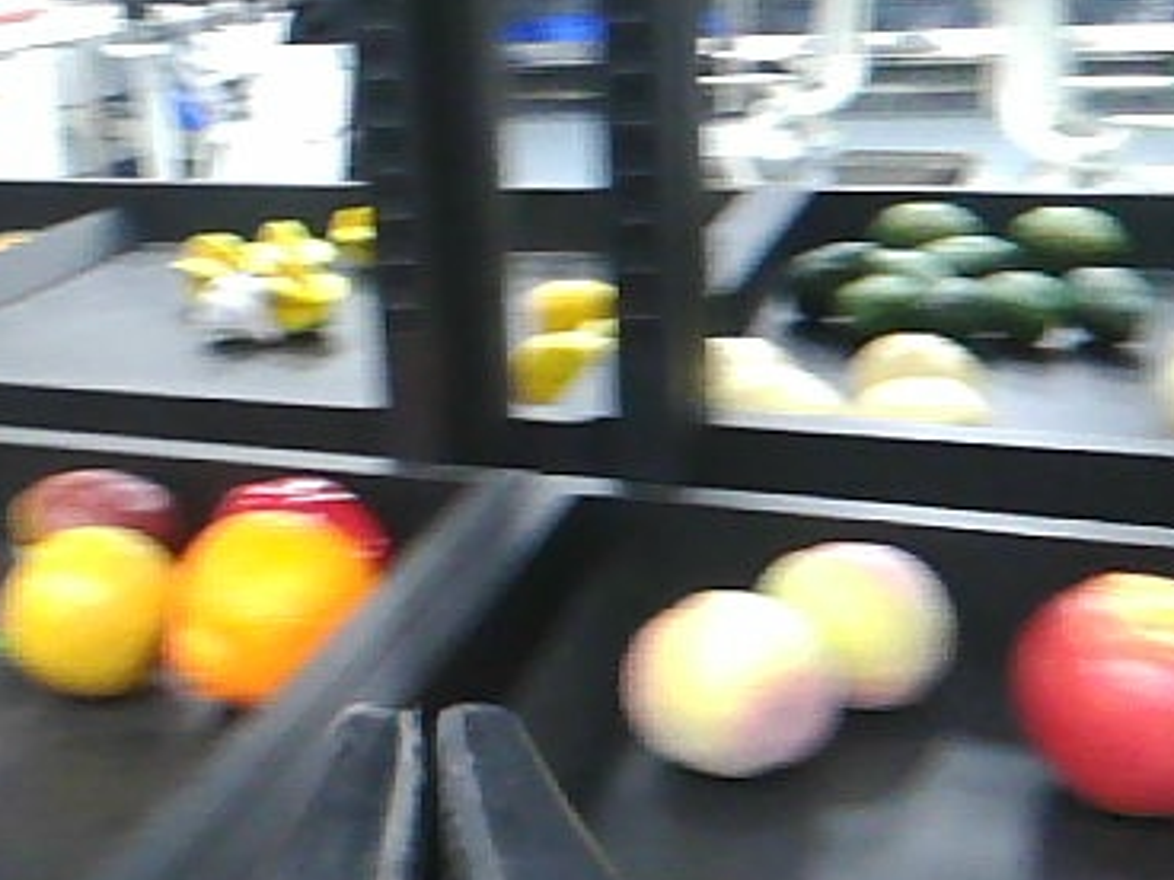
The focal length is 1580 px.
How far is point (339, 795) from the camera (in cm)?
10.1
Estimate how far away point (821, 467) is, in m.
0.862
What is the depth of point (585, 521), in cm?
80.5
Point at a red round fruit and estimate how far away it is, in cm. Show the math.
Location: (1156, 687)
Endpoints: (1161, 578), (1161, 814)
Apparent size = 814 − 578 = 236 px
Actual size ≈ 9.1 cm
Depth = focal length × actual size ÷ apparent size = 1580 × 9.1 ÷ 236 = 60.9 cm
